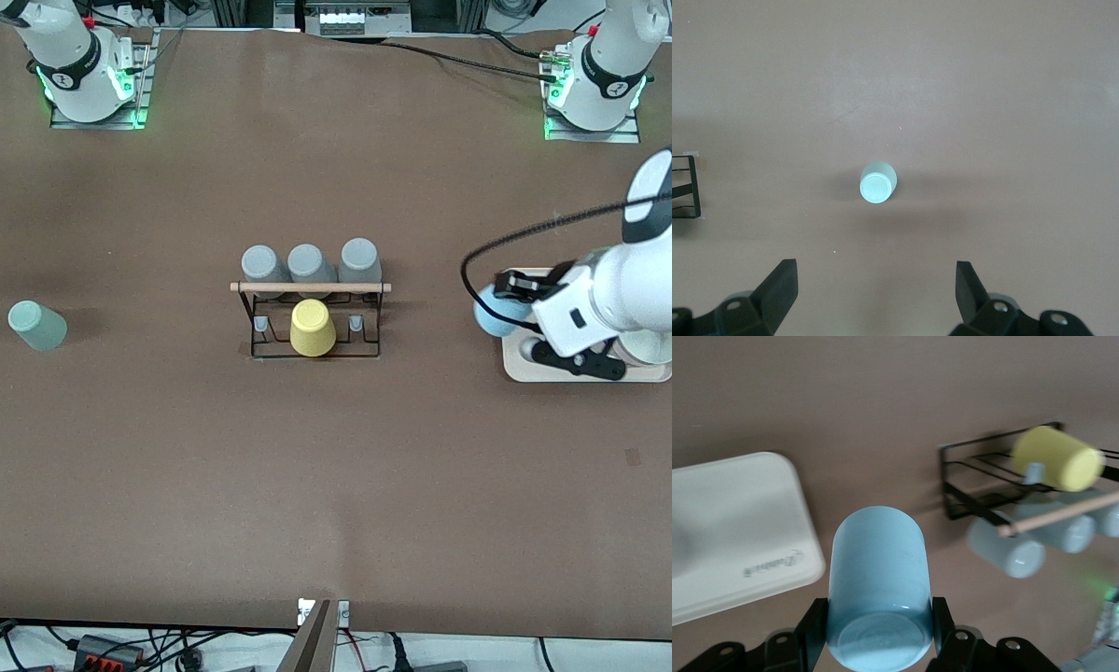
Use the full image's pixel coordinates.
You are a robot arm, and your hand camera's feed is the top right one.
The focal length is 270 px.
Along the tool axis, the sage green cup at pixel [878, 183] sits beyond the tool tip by 313 millimetres.
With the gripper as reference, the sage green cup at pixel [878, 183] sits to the left.
